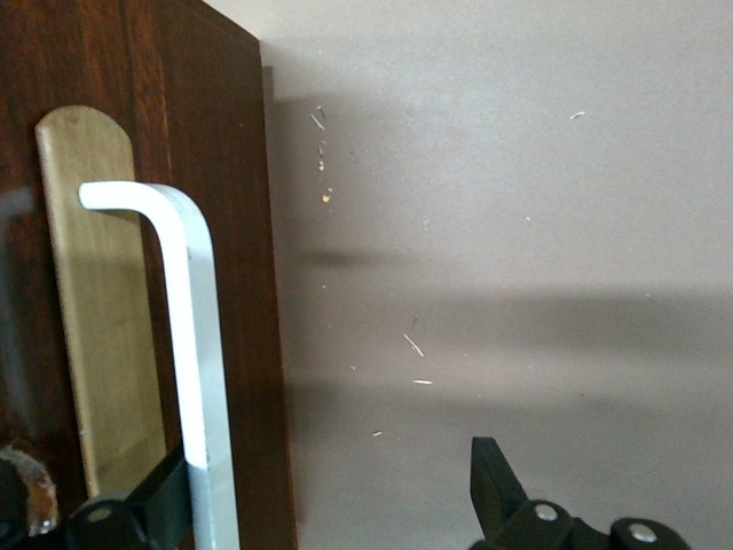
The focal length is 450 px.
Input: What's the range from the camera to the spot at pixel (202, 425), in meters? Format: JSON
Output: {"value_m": 0.126}
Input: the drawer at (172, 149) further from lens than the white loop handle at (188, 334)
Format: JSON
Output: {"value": true}
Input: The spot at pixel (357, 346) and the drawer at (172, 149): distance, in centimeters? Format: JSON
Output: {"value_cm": 15.1}
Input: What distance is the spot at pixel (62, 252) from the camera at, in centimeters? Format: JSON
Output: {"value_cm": 12.7}
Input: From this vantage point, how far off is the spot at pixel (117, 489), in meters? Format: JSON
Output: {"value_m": 0.139}
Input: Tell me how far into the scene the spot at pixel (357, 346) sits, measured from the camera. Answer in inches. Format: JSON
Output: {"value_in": 10.7}
